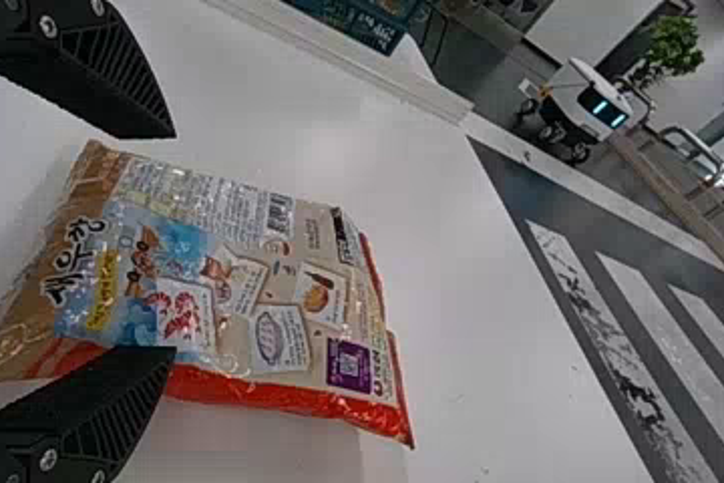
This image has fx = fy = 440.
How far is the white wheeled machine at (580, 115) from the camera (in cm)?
431.9
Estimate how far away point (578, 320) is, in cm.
224.4
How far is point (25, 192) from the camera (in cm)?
26.5
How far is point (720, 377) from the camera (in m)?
2.75
